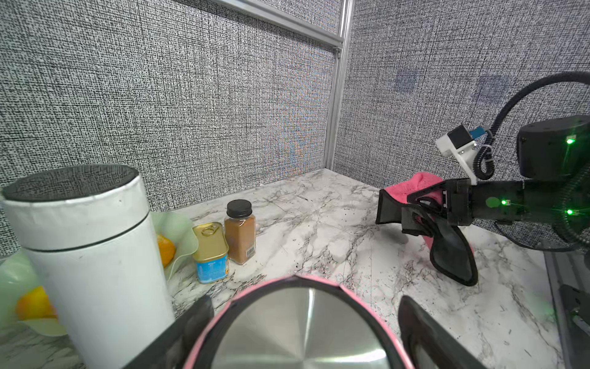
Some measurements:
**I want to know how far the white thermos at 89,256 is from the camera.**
Roughly 13 cm.

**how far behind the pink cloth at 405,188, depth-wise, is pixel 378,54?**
Roughly 33 cm.

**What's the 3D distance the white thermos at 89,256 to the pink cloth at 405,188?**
Roughly 44 cm.

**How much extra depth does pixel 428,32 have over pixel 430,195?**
Roughly 26 cm.

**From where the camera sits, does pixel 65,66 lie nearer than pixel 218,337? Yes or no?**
No.

